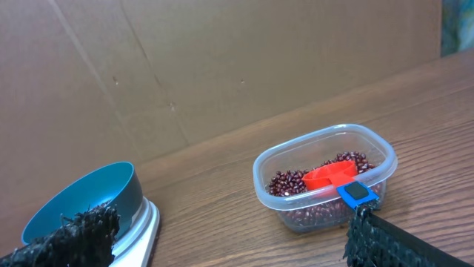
1. fingertips to the scale at 132,248, full move in tool frame pls
left: 0.148 m / down: 0.221 m / forward: 0.168 m
2. What's the forward offset of the container at 312,211 from the fingertips along the tool axis?
approx. 0.127 m
3. Are my finger tips less than 0.38 m off from the red plastic scoop at 338,179? True or false?
true
4. how far is the bowl at 111,184 off the gripper centerline, left or right?
left: 0.230 m
5. In the photo, does the container at 312,211 appear to the left of the hand? True or false?
false
